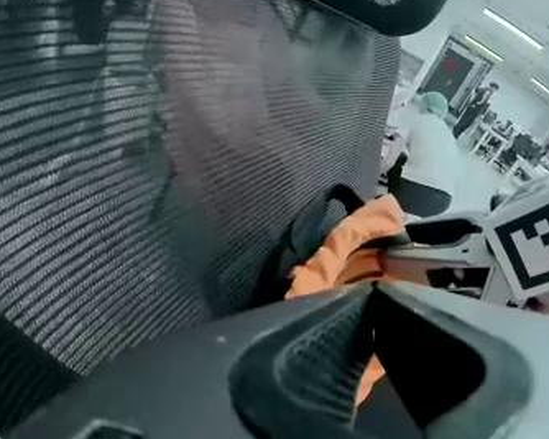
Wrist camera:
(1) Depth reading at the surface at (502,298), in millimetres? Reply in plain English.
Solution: Depth: 136 mm.
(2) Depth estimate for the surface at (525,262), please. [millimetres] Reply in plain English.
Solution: Close to 104 mm.
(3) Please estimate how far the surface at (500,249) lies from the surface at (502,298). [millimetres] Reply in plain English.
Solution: The distance is about 52 mm.
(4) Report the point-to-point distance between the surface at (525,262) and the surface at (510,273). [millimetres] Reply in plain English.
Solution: 13 mm
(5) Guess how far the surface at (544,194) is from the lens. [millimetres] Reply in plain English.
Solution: Its depth is about 85 mm.
